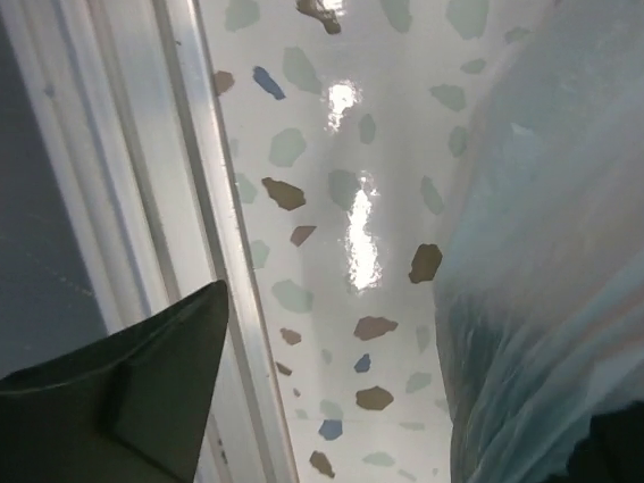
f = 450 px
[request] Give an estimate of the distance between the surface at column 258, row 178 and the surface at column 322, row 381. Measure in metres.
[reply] 0.105m
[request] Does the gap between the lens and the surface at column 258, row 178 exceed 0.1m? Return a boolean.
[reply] true
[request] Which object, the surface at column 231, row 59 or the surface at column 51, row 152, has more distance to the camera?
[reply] the surface at column 51, row 152
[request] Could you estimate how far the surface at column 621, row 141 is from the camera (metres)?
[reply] 0.152m
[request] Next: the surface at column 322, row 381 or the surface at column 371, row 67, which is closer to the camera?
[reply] the surface at column 371, row 67
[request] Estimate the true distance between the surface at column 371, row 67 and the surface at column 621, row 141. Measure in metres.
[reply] 0.094m
